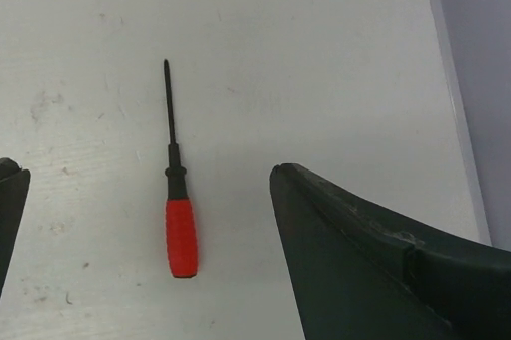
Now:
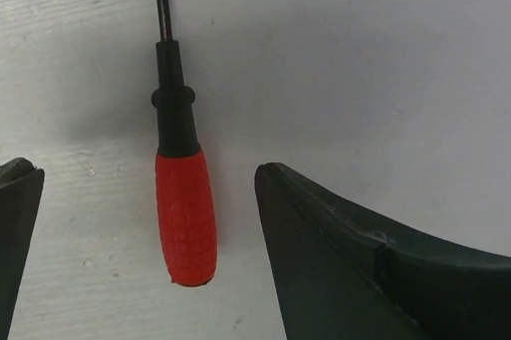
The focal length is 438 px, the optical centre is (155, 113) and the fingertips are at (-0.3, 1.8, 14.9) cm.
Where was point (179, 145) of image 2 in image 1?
[179, 193]
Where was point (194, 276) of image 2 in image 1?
[185, 269]
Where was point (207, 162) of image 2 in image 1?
[192, 211]
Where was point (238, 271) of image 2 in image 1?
[210, 282]
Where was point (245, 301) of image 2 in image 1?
[215, 305]
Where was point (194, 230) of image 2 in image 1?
[186, 240]
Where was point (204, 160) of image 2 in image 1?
[192, 209]
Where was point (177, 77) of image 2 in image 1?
[177, 161]
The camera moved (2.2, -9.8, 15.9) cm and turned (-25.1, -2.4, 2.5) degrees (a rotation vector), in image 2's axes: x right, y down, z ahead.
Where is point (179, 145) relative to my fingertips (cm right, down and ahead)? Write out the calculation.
Same point in image 1: (179, 193)
Lens distortion: small
With the camera's turn undone = (179, 193) rotated by (25.1, 2.4, -2.5) degrees = (198, -4)
Disparity in y = -4 - 145 = -149 px
Pixels from centre = -4 - 113 = -117 px
Depth = (focal length * move down - pixels from centre * move ahead) / disparity = (438 * (-9.8) - (-117) * 15.9) / (-149) = (-4292.4 - (-1860.3)) / (-149) = -2432.1 / (-149) = 16.3 cm
Right of the camera = (x - centre x) * depth / focal length = (179 - 155) * 16.3 / 438 = 0.9 cm
Down from the camera = (y - centre y) * depth / focal length = (145 - 113) * 16.3 / 438 = 1.2 cm
From the fingertips = (right, down, depth) - fingertips = (0.9, 1.2, 16.3) - (-0.3, 1.8, 14.9) = (1.2, -0.6, 1.4) cm
Would closing now pinch that exact spot? maybe
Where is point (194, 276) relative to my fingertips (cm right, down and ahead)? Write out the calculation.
Same point in image 1: (185, 269)
Lens distortion: small
With the camera's turn undone = (185, 269) rotated by (25.1, 2.4, -2.5) degrees = (204, 69)
Disparity in y = 69 - 276 = -207 px
Pixels from centre = 69 - 113 = -44 px
Depth = (focal length * move down - pixels from centre * move ahead) / disparity = (438 * (-9.8) - (-44) * 15.9) / (-207) = (-4292.4 - (-699.6)) / (-207) = -3592.8 / (-207) = 17.4 cm
Right of the camera = (x - centre x) * depth / focal length = (194 - 155) * 17.4 / 438 = 1.5 cm
Down from the camera = (y - centre y) * depth / focal length = (276 - 113) * 17.4 / 438 = 6.5 cm
From the fingertips = (right, down, depth) - fingertips = (1.5, 6.5, 17.4) - (-0.3, 1.8, 14.9) = (1.8, 4.7, 2.5) cm
Would closing now pinch that exact spot? no
